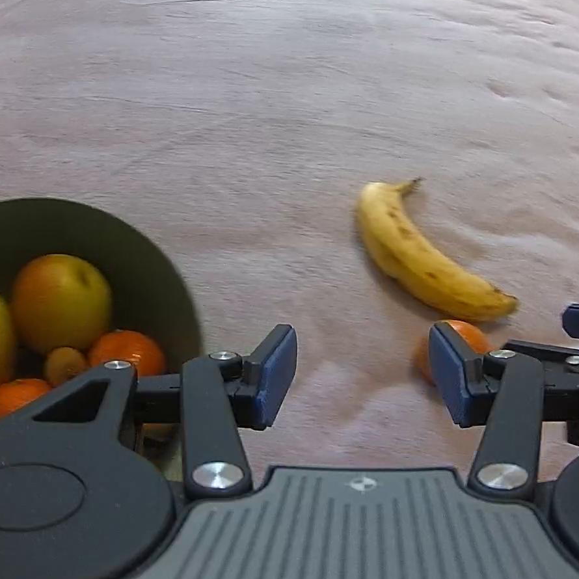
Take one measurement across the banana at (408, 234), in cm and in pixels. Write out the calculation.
Actual span ≈ 13.5 cm
Endpoints: (367, 184), (478, 321)
Apparent span = √((478 − 367)² + (321 − 184)²) = 176 px
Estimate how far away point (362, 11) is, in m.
0.676
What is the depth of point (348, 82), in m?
0.525
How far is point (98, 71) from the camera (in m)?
0.439
